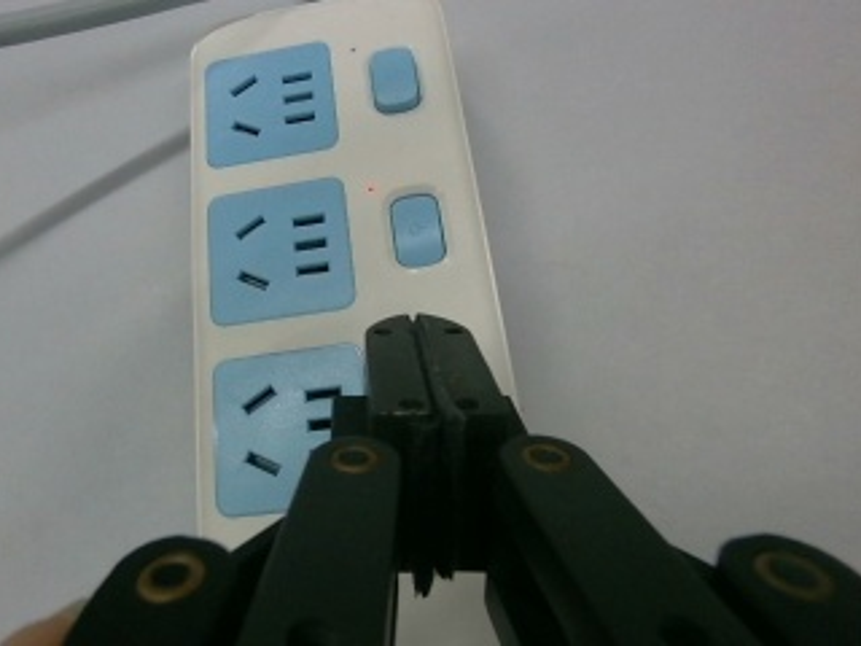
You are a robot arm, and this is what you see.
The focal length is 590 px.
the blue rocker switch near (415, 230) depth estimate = 0.138 m
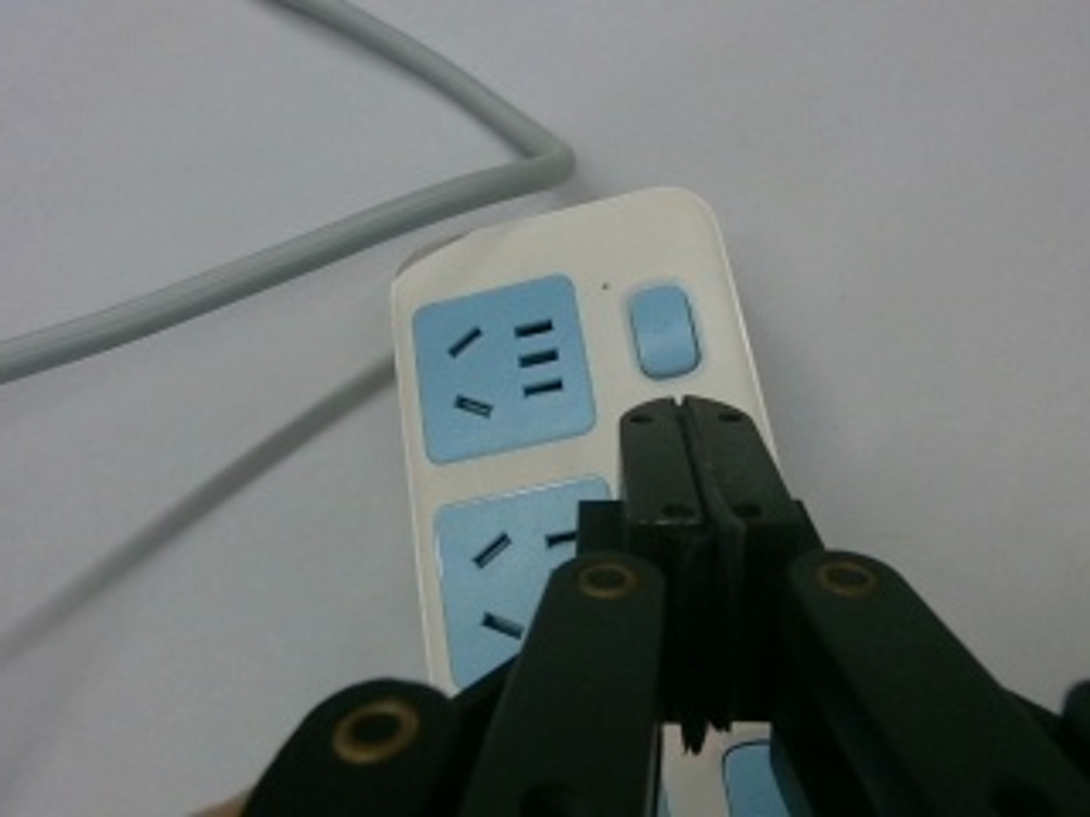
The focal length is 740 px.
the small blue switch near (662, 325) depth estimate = 0.145 m
